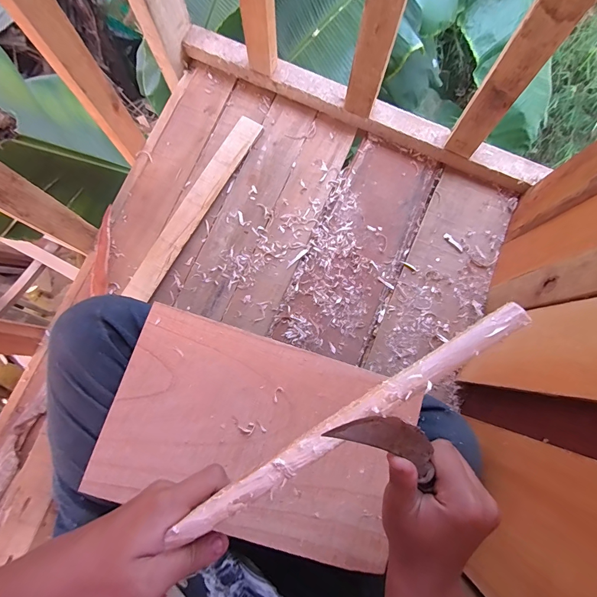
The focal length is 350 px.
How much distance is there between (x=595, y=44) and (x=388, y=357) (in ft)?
7.463

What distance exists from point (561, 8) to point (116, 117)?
2.074 feet

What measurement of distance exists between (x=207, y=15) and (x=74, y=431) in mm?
1519

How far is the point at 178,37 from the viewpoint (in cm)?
68.0

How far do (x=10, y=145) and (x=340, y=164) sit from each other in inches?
24.68

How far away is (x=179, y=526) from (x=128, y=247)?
21.73 inches

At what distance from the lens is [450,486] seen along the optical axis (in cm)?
24.9

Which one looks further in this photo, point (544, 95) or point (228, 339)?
point (544, 95)

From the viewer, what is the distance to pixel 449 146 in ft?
2.103

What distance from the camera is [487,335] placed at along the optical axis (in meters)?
0.199

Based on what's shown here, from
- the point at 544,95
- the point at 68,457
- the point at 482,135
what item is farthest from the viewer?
the point at 544,95

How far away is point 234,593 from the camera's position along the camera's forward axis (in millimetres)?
364

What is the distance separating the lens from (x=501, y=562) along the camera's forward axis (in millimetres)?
350

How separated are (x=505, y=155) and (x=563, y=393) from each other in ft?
1.559

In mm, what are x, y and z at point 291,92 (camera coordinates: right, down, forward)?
(-14, -404, 691)

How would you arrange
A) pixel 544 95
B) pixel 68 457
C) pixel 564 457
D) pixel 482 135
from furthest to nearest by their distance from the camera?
pixel 544 95 > pixel 482 135 > pixel 68 457 > pixel 564 457

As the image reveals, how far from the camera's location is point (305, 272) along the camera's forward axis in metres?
0.653

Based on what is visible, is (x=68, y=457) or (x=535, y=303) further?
(x=535, y=303)

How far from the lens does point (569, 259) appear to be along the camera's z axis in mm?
450

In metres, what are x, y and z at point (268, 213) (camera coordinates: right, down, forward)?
(-0.057, -0.162, 0.671)

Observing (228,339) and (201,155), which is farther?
(201,155)

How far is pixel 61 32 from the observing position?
0.458 m

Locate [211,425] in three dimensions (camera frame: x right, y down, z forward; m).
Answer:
(-0.095, 0.138, 0.384)
